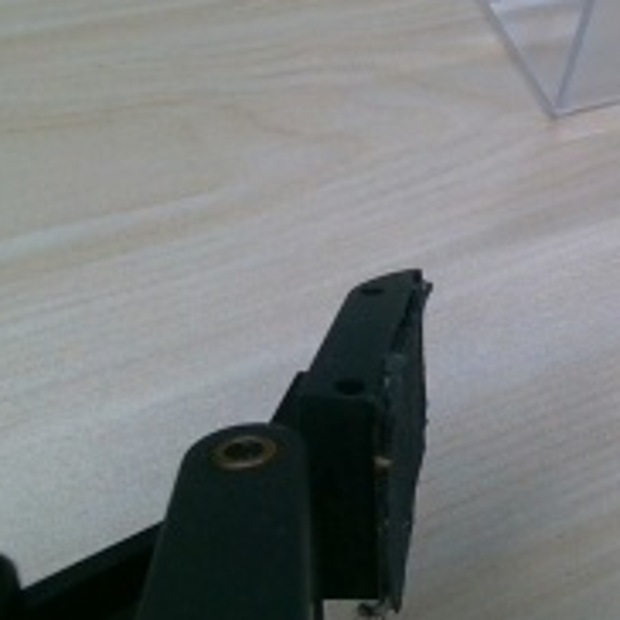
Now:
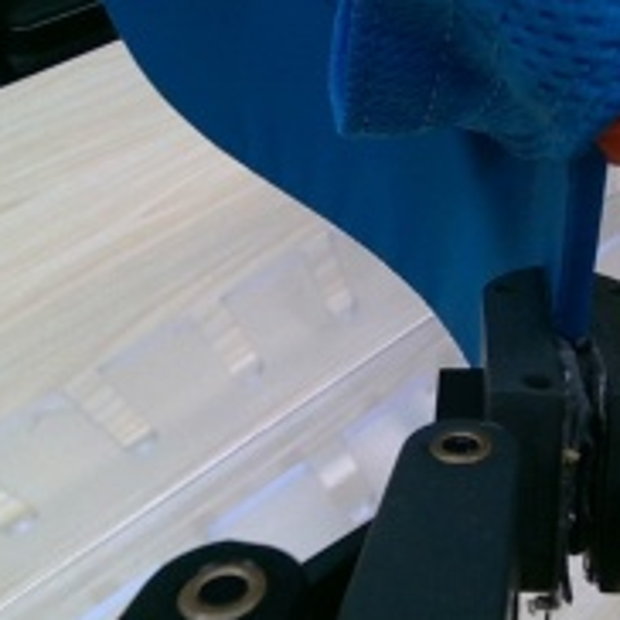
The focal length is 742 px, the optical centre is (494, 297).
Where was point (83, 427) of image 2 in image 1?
out of view
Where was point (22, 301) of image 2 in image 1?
out of view
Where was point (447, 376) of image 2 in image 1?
on the gripper
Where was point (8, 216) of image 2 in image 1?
out of view
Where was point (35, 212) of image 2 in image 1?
out of view
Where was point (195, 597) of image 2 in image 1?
on the gripper
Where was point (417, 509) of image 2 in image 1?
on the gripper
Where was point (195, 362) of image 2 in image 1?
out of view
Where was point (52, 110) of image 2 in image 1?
out of view
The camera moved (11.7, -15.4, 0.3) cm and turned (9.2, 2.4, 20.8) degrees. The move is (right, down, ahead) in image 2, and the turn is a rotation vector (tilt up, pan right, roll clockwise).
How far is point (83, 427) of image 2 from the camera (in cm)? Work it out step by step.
Same point in image 1: out of view, so can't triangulate
Estimated depth ~ 21.1 cm
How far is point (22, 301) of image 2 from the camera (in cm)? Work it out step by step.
Same point in image 1: out of view, so can't triangulate
Estimated depth ~ 31.7 cm
